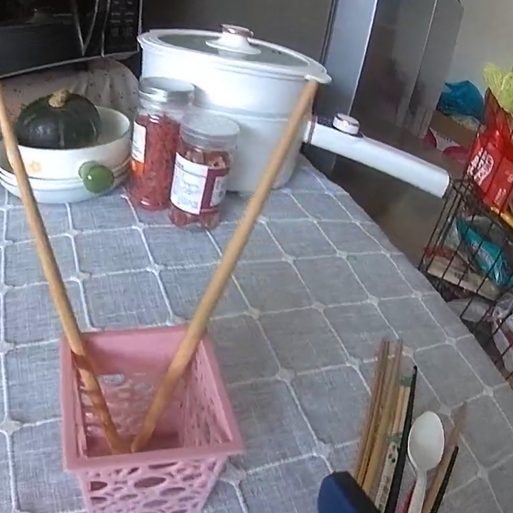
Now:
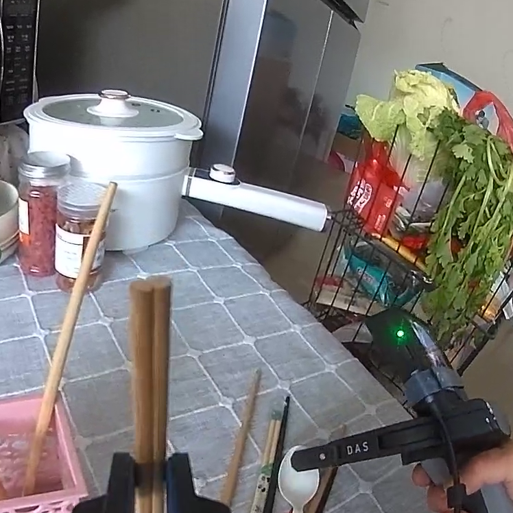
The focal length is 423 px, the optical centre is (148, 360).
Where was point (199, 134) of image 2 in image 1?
[327, 78]
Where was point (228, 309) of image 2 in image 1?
[350, 265]
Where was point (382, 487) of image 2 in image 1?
[496, 475]
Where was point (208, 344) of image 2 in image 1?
[332, 299]
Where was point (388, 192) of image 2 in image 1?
[510, 167]
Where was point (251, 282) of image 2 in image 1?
[371, 241]
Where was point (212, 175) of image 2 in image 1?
[336, 124]
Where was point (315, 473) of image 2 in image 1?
[440, 450]
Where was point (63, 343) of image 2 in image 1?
[227, 264]
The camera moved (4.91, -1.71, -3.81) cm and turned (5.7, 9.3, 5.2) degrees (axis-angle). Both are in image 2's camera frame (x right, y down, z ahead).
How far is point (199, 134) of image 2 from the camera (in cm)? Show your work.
Same point in image 1: (327, 78)
Lens distortion: too large to triangulate
Depth ≈ 46.3 cm
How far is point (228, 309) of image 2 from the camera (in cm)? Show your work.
Same point in image 1: (350, 265)
Lens distortion: too large to triangulate
Depth ≈ 50.6 cm
